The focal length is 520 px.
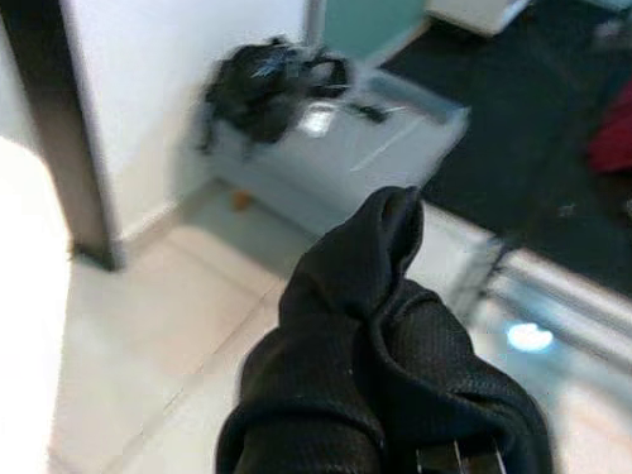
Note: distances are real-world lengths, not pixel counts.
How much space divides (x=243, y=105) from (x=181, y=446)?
695mm

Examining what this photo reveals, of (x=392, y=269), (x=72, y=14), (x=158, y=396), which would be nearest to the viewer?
(x=392, y=269)

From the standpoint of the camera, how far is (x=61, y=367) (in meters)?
1.07

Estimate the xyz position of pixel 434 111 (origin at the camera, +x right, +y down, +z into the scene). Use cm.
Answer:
(29.4, -31.0, 128.5)

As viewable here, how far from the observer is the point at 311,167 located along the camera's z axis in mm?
1096

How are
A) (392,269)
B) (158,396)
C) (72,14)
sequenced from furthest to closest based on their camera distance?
1. (158,396)
2. (72,14)
3. (392,269)

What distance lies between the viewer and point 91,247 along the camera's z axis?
3.982 ft

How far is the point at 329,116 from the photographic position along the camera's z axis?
1.19m

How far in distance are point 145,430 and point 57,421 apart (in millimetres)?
168

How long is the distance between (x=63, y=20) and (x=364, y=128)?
0.63 meters

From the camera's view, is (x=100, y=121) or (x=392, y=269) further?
(x=100, y=121)

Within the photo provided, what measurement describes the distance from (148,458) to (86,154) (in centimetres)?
59.4

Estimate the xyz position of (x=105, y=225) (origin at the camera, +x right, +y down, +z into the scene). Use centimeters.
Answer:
(-45.8, -2.4, 113.7)

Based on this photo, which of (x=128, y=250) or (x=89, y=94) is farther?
(x=128, y=250)

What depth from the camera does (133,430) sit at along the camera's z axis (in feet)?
3.32

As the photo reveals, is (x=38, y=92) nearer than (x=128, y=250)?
Yes

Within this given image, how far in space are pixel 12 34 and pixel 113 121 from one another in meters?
0.21

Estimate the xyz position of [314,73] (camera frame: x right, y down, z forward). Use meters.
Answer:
(-0.004, -0.390, 1.248)

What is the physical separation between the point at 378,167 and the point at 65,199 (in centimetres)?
68.4

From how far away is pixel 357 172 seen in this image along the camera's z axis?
1093 millimetres

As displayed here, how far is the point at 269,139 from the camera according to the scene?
111.1 centimetres

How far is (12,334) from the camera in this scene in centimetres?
109.5

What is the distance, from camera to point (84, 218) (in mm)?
1147
